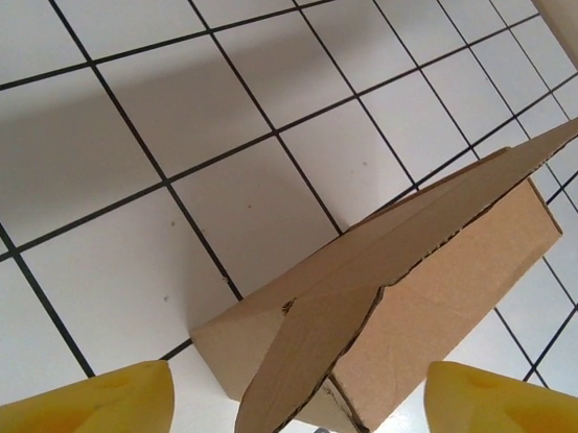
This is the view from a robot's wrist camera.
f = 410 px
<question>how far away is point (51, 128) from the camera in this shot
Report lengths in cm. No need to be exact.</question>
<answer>27 cm</answer>
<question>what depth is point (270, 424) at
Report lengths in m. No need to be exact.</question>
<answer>0.09 m</answer>
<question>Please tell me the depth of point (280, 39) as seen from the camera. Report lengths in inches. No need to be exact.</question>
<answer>15 in</answer>
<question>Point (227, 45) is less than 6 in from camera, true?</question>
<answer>no</answer>
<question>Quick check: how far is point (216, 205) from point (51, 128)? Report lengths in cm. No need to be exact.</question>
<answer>12 cm</answer>
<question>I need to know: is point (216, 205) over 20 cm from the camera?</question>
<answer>yes</answer>
